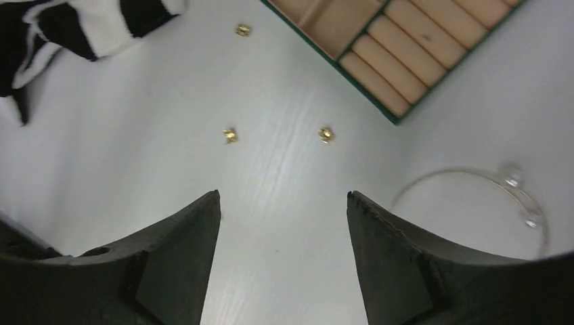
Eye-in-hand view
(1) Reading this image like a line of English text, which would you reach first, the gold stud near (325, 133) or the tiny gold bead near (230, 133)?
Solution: the tiny gold bead
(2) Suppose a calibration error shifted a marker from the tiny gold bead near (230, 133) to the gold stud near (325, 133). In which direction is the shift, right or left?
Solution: right
